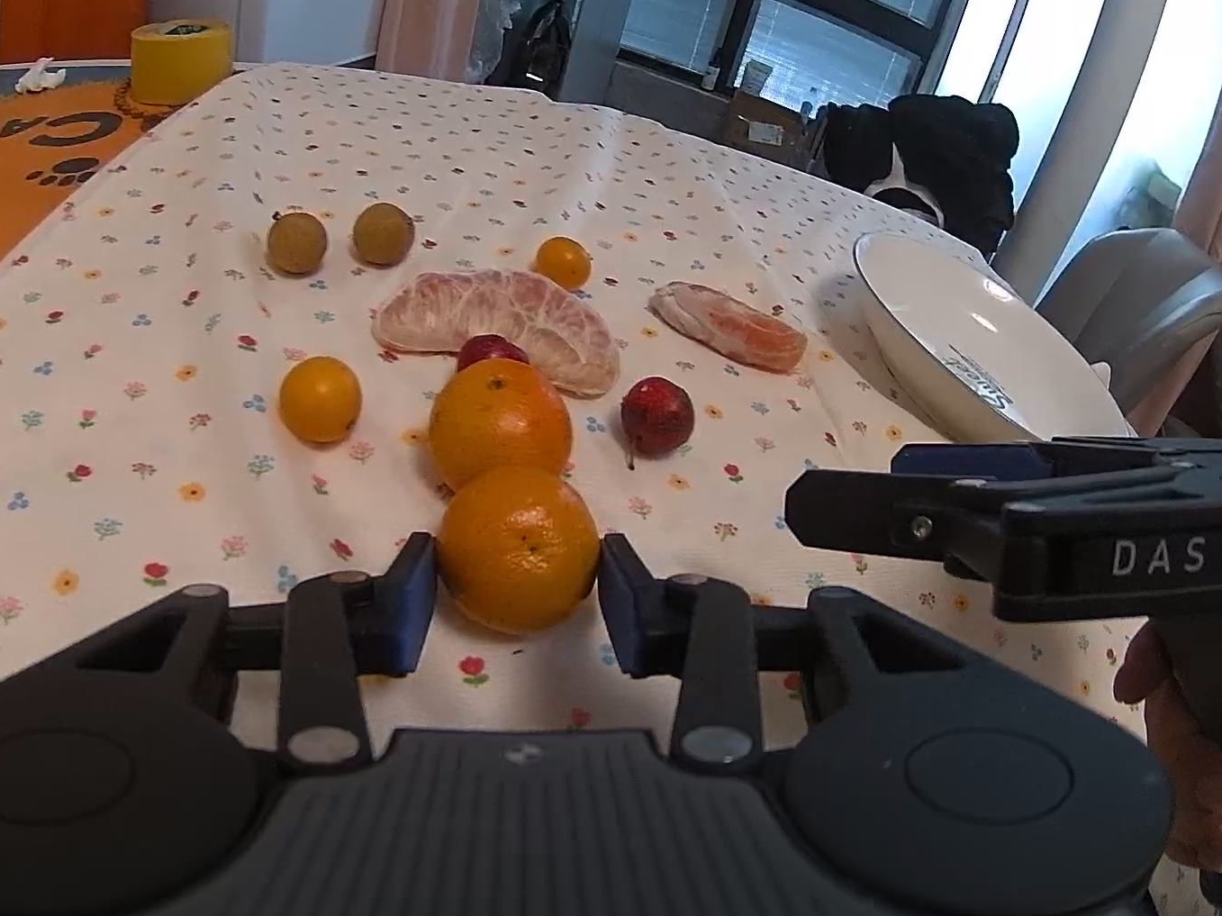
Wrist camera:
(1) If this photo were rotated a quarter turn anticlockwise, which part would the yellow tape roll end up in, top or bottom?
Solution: bottom
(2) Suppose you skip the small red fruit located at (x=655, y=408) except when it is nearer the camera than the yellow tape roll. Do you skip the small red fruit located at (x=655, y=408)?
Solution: no
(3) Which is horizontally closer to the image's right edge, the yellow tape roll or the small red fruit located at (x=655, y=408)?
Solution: the small red fruit
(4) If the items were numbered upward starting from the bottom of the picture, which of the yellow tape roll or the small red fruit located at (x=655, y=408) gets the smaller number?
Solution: the small red fruit
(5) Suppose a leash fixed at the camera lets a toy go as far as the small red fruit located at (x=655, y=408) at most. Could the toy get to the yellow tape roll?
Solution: no
